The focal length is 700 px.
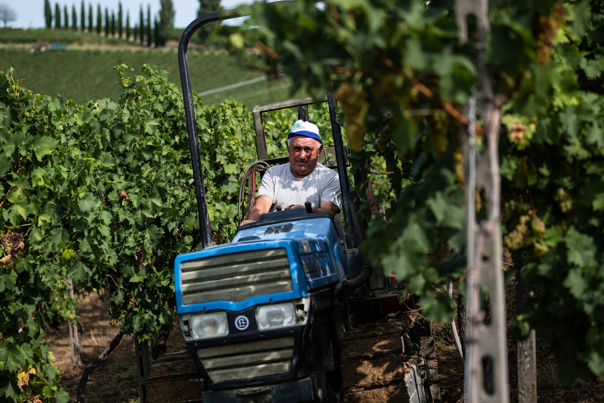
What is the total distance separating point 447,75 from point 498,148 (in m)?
0.73

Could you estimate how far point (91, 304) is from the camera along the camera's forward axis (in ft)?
49.2

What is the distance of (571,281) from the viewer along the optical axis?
10.0ft

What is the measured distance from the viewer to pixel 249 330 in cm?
399

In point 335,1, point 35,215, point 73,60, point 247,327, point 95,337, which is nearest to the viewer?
point 335,1

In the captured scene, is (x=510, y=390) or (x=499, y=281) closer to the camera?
(x=499, y=281)

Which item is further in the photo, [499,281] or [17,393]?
[17,393]

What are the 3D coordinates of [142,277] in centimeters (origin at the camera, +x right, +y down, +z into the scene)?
(-153, 73, 669)

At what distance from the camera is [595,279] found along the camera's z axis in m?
3.12

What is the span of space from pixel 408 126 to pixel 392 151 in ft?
5.08

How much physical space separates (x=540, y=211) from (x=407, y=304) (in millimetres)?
2624

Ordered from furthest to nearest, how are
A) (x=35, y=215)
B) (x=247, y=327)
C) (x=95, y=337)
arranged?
(x=95, y=337) > (x=35, y=215) > (x=247, y=327)

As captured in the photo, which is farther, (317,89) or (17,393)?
(17,393)

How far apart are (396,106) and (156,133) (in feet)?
15.6

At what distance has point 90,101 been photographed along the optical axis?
7377mm

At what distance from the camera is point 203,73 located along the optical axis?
178ft

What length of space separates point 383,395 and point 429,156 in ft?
4.81

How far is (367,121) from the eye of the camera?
3240mm

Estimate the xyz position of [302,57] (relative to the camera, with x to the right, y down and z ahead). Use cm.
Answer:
(0, -53, 262)

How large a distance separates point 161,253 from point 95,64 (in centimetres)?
5416

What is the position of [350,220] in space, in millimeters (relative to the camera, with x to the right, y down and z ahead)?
(353, 141, 5151)

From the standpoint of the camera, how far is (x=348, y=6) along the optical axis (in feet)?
7.71

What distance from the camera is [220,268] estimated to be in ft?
13.3
